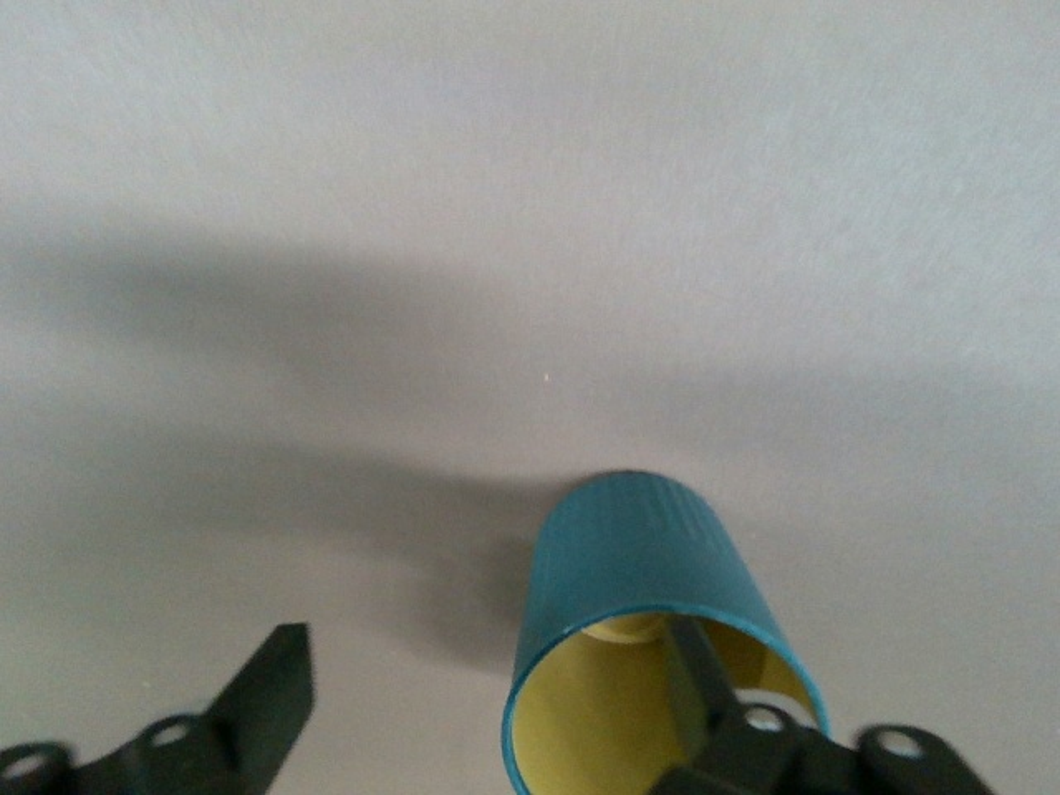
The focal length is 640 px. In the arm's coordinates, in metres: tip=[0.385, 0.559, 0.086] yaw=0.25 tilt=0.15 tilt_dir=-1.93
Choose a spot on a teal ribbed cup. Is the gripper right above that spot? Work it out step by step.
Teal ribbed cup: at (638, 572)
Where the gripper would land: (522, 503)
Gap right in the image ≈ 0.038 m
Gap up in the image ≈ 0.012 m (as if seen from straight overhead; perspective puts the point's pixel below the landing spot)
Image right, in the arm's axes = (cos(yaw), sin(yaw)) = (cos(0.25), sin(0.25)) = (0.969, 0.247)
Image up, in the arm's axes = (-sin(yaw), cos(yaw)) = (-0.247, 0.969)
Move = gap right * image right + gap up * image up = 0.038 * (0.969, 0.247) + 0.012 * (-0.247, 0.969) = (0.034, 0.021) m
New position = tip + move = (0.385, 0.559) + (0.034, 0.021) = (0.419, 0.580) m
Length of the move = sqrt(0.034^2 + 0.021^2) = 0.040 m
Lined up (within 0.02 m)? 0.040 >= 0.02, so no
